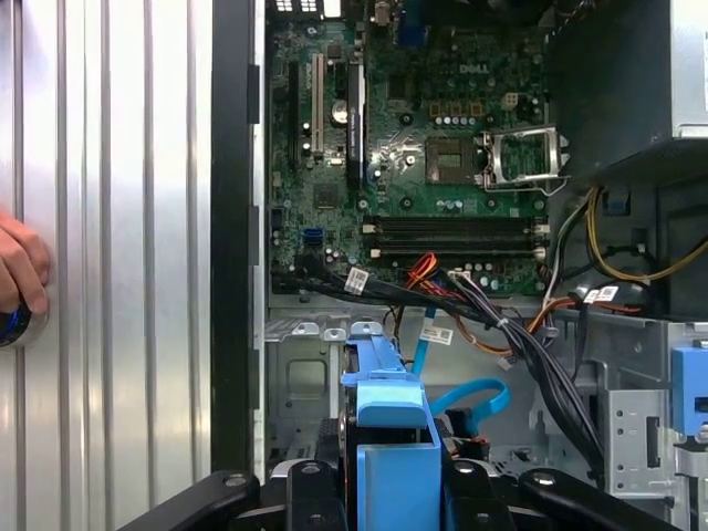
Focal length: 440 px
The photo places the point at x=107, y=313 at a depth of 15.8 in.
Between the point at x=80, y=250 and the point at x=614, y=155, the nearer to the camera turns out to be the point at x=614, y=155.
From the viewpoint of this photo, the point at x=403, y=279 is 15.1 in away.
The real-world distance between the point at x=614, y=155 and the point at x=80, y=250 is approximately 17.7 in.
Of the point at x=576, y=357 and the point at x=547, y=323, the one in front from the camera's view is the point at x=576, y=357.
